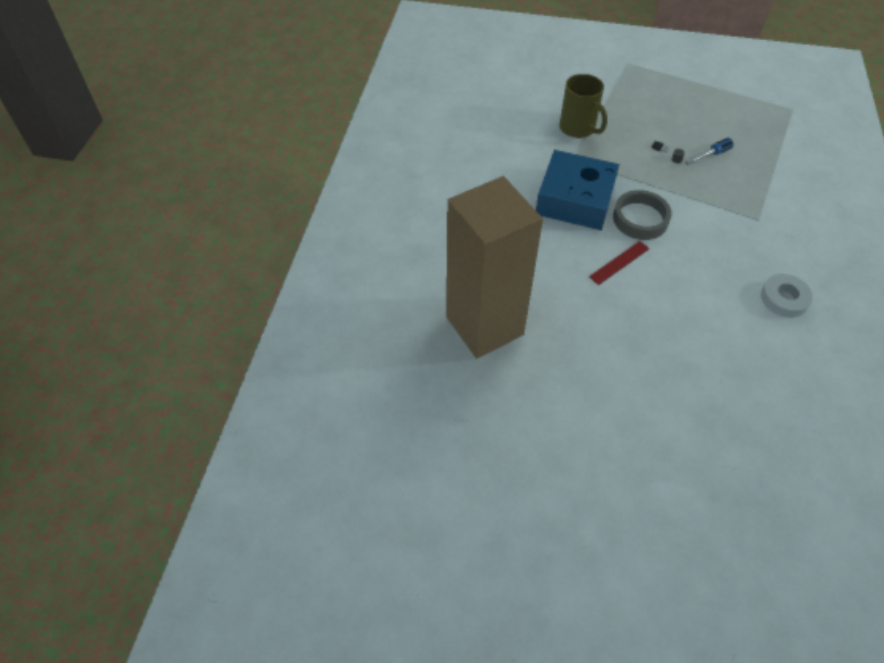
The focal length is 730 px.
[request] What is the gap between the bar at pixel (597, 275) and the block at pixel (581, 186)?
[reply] roughly 56 mm
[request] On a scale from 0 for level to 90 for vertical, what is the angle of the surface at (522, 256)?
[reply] roughly 90°
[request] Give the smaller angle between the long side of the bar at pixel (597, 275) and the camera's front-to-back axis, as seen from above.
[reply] roughly 51°
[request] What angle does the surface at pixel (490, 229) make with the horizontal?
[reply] roughly 0°
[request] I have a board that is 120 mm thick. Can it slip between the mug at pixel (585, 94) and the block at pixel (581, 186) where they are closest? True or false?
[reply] false
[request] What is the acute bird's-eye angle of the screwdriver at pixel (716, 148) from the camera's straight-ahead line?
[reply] roughly 59°
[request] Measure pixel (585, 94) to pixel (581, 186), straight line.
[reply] roughly 243 mm
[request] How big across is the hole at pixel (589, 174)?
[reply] roughly 33 mm
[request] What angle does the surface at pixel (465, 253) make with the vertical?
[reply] roughly 0°
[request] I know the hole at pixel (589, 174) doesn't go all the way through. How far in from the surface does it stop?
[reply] roughly 27 mm
